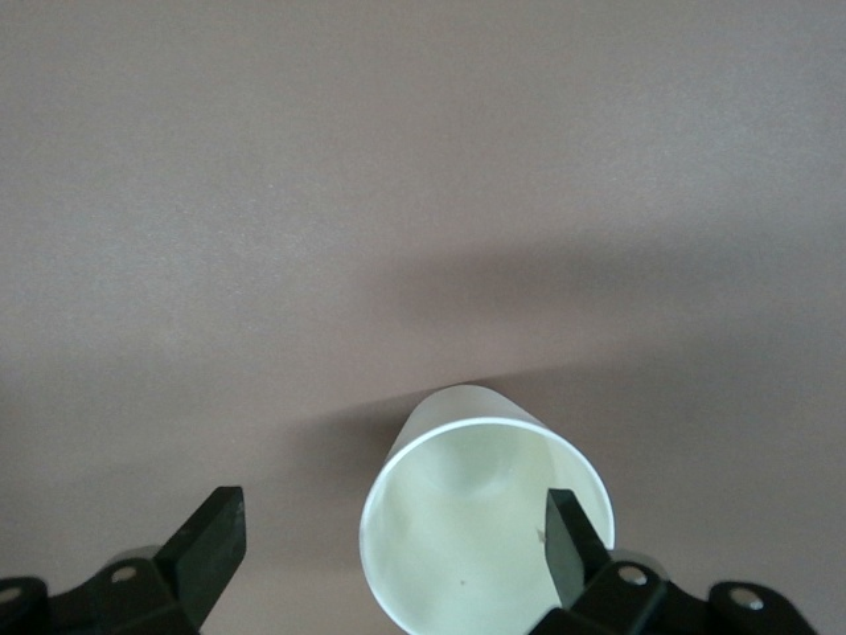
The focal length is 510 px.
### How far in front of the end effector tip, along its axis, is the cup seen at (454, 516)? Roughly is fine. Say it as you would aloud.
Six centimetres.

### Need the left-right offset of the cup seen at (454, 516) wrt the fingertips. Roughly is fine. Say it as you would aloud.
Right two centimetres.

